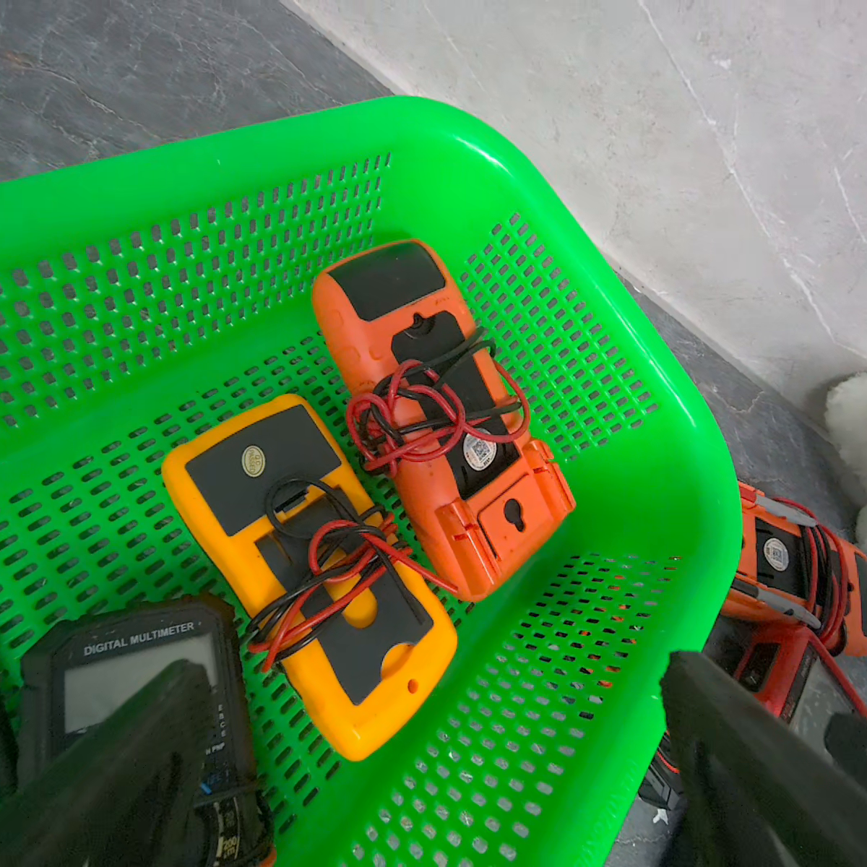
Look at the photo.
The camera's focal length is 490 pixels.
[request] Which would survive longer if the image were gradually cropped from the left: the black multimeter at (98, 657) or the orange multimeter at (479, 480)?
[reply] The orange multimeter.
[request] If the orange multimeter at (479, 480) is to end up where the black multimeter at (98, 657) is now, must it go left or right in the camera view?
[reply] Left.
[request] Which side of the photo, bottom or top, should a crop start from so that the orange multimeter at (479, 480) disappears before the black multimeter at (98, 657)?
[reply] Top.
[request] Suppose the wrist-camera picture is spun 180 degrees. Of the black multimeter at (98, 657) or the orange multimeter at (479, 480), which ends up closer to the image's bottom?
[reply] The orange multimeter.
